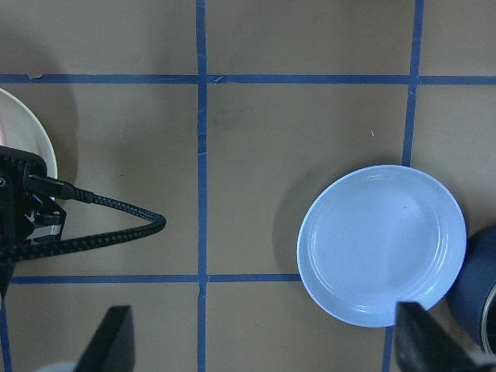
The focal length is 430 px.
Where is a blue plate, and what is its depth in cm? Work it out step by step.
Pixel: (382, 237)
Edges: (302, 280), (460, 209)
Apparent size = sqrt((460 - 302)^2 + (280 - 209)^2) = 173 px
Physical size: about 19.8 cm
Depth = focal length * physical size / apparent size = 430 * 19.8 / 173 = 49.2 cm
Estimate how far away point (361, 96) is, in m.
0.488
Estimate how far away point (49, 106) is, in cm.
48.1
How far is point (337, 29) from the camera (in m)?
0.472
